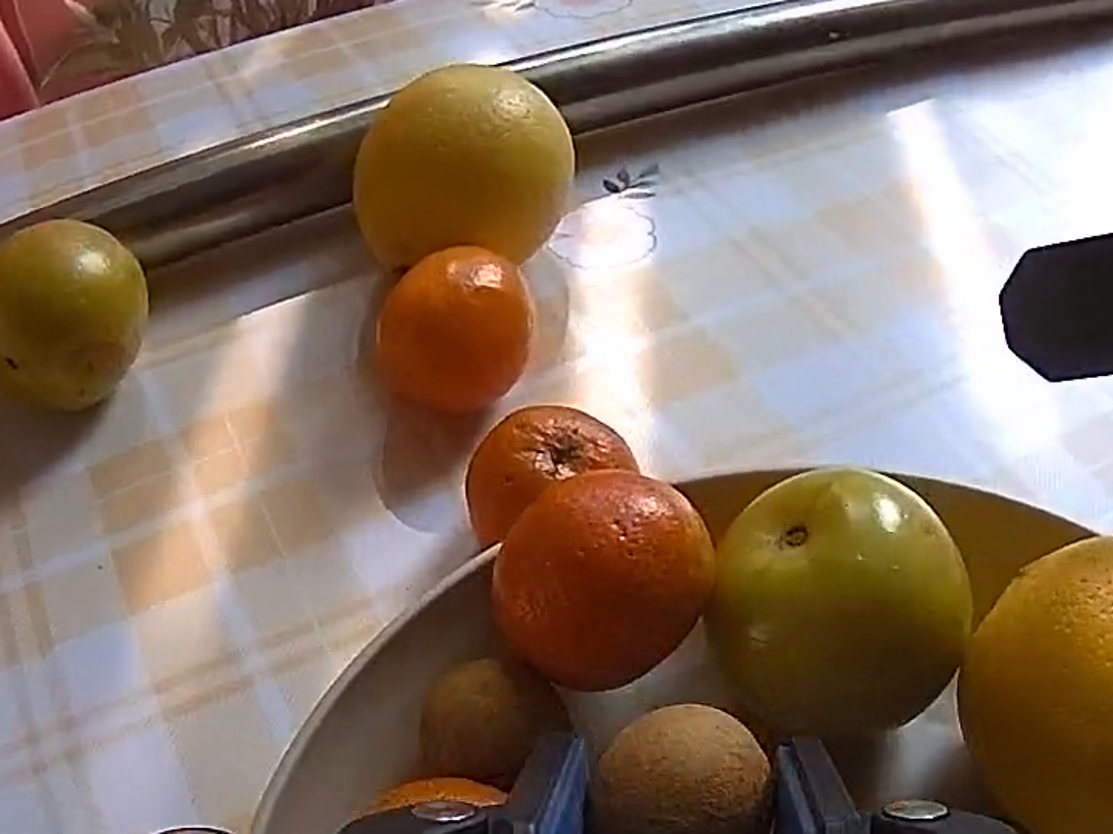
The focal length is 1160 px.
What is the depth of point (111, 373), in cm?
24.9
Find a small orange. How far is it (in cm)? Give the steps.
Position in the image: (460, 316)
Edges: (435, 408), (476, 247)
Apparent size = √((476 - 435)² + (408 - 247)²) = 166 px
Actual size ≈ 3.8 cm
Depth = focal length × actual size / apparent size = 1160 × 3.8 / 166 = 26.6 cm
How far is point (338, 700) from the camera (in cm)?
18.1
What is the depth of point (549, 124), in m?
0.28
